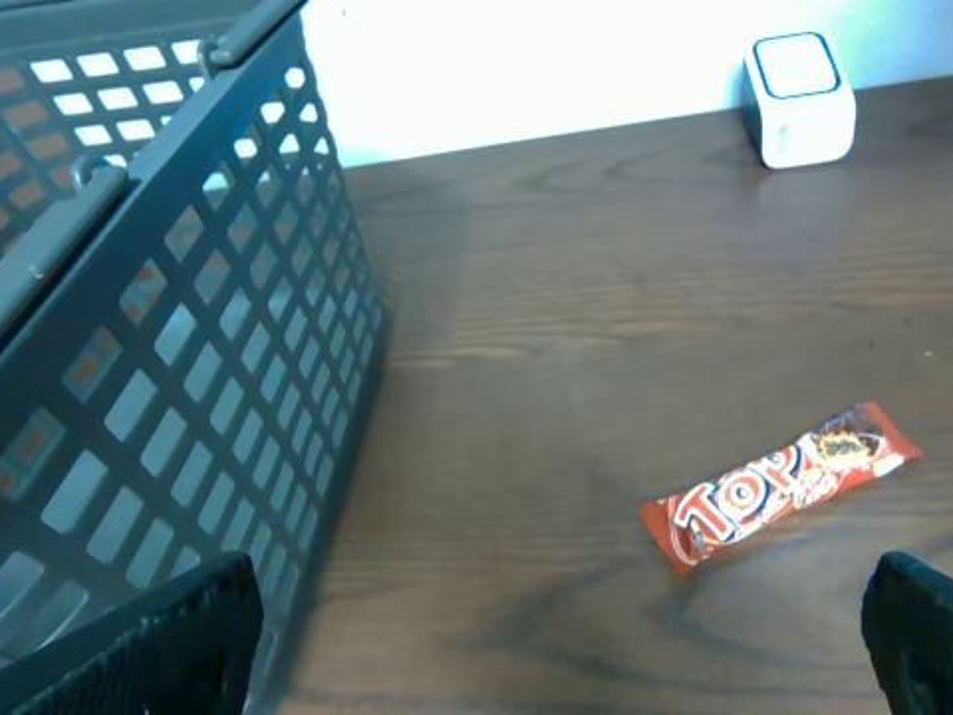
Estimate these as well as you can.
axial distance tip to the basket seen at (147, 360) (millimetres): 141
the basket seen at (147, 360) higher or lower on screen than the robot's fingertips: higher
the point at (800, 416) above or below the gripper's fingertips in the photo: above
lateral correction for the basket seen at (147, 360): left
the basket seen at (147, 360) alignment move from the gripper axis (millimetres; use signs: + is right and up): (-151, -33)
